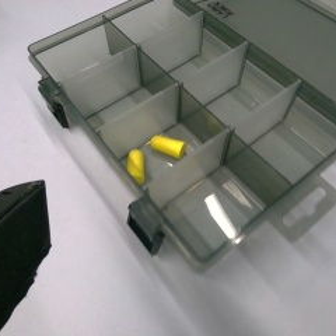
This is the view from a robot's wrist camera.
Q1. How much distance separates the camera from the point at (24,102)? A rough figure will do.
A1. 250 millimetres

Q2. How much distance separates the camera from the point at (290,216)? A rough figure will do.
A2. 159 millimetres

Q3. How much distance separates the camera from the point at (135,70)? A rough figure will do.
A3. 232 millimetres

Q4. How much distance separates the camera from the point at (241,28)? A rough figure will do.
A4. 283 millimetres

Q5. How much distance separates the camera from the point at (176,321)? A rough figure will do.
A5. 168 millimetres

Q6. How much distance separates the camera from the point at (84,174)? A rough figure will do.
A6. 215 millimetres

